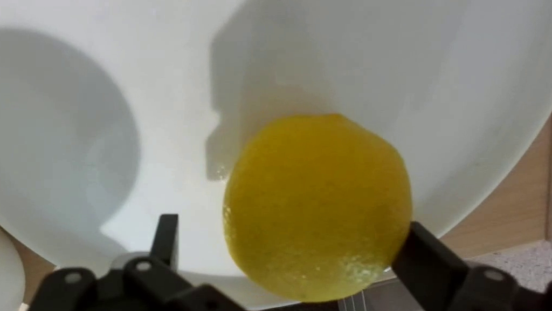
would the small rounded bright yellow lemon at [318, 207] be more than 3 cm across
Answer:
Yes.
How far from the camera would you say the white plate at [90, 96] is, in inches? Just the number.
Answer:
6.5
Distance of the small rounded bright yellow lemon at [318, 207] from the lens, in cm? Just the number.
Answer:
14.1
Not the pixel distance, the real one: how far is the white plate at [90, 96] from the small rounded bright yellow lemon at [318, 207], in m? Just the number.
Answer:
0.102
